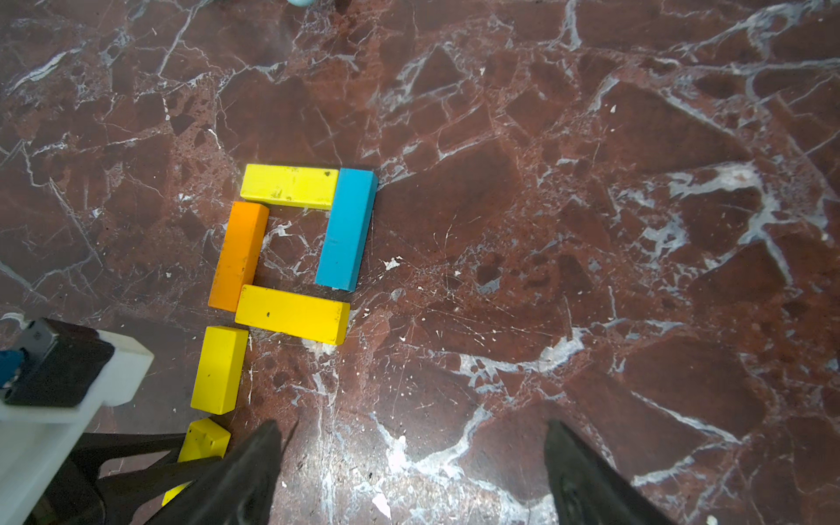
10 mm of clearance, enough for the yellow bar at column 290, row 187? nope
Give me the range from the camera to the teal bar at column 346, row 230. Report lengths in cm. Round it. The teal bar at column 346, row 230 sits about 23 cm away.
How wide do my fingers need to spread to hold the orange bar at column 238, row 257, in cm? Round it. About 3 cm, judging by the image.
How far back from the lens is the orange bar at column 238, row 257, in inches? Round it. Estimated at 10 in.
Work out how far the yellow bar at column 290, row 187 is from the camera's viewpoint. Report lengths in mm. It's about 250 mm away.
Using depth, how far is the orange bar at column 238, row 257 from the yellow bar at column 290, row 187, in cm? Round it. Estimated: 7 cm.
